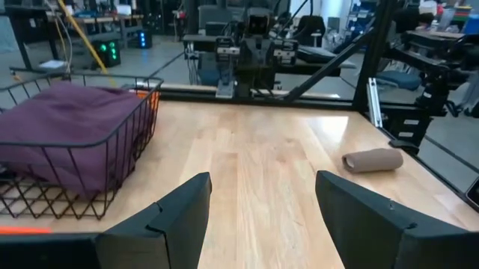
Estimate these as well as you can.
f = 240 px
- is the roll thinner than 2 centimetres across
(Y/N)
- N.
- Guess the length of the roll. A rough figure will do. Don't use digits.
- Eleven centimetres.
- Report the depth value at the roll. A rough figure will do. Don't use digits.
- Forty-four centimetres.
